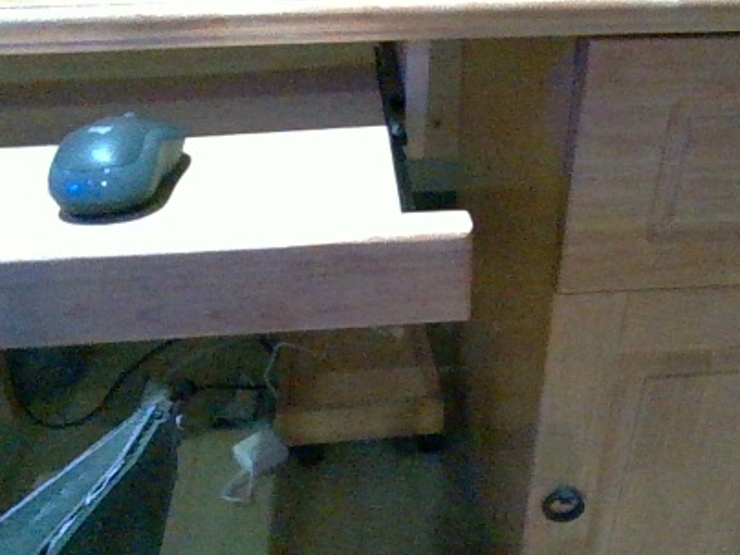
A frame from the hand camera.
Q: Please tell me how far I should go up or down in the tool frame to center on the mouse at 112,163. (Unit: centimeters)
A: down: 6.3
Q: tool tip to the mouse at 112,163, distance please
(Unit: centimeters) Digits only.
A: 30.2
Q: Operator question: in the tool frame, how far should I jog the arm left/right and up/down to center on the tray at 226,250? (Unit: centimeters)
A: left: 8.5 and down: 7.9
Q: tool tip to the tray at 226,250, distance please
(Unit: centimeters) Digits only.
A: 22.8
